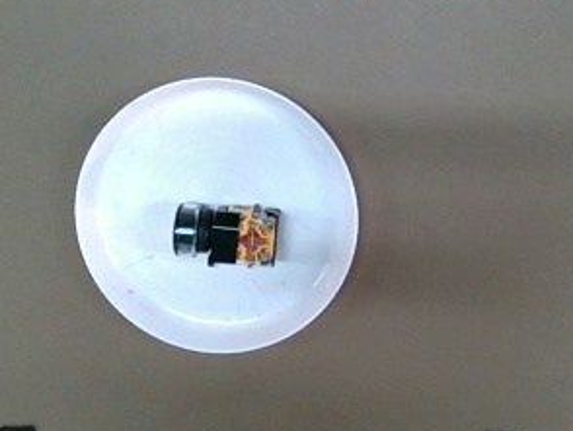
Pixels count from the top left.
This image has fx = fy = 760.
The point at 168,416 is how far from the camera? 55.0cm
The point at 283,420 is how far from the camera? 54.2cm
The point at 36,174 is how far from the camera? 51.5cm
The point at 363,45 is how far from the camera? 47.5cm
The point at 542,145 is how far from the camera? 48.0cm
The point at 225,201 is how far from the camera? 50.2cm
